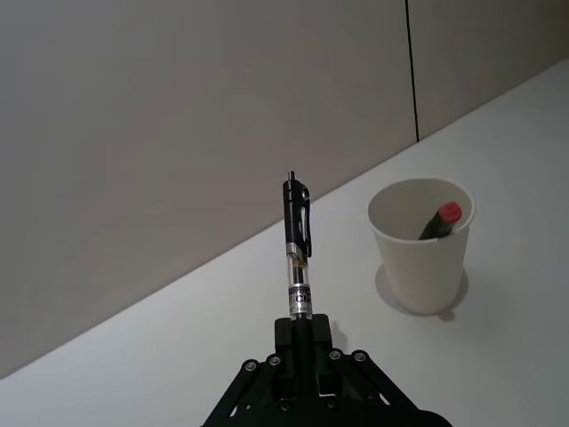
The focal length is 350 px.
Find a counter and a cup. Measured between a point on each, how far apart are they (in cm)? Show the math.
Counter: at (507, 357), depth ≈ 29.1 cm
Cup: at (418, 268), depth ≈ 29.9 cm
Offset in the image plane ≈ 10.3 cm
Depth offset = 29.9 − 29.1 = 0.8 cm
Straight-line distance = √(offset in the image plane² + depth offset²) = √(10.3² + 0.8²) = 10.3 cm
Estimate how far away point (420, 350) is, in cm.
31.1
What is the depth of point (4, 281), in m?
0.393
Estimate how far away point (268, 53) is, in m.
0.411
